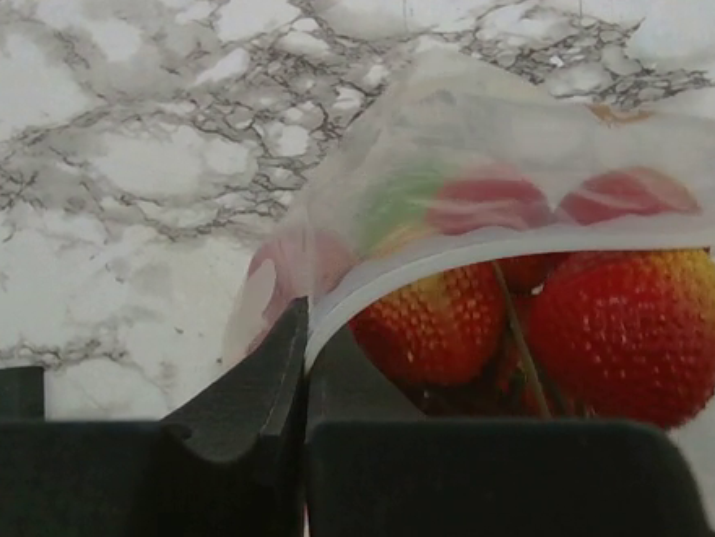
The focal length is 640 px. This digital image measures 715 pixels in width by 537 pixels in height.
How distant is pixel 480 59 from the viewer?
39.6 cm

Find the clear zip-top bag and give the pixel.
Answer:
(470, 144)

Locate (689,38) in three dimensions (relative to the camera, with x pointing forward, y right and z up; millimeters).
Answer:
(377, 200, 138)

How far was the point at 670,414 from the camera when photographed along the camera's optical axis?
12.0 centimetres

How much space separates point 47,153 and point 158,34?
113 mm

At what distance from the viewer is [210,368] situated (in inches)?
15.56

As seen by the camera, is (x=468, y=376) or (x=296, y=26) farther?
(x=296, y=26)

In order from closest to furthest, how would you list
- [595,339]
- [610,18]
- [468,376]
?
1. [595,339]
2. [468,376]
3. [610,18]

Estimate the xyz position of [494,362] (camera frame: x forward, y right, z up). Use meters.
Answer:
(0.144, 0.031, -0.021)

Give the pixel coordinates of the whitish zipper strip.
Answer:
(389,275)

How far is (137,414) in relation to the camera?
0.40 metres

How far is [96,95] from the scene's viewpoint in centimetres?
43.5

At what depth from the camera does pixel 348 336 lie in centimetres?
11.9

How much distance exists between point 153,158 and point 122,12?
0.379 ft

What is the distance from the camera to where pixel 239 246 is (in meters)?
0.40

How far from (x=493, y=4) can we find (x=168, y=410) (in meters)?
0.33

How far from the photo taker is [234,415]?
82 mm

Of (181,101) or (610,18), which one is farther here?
(181,101)

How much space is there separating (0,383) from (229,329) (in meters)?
0.14
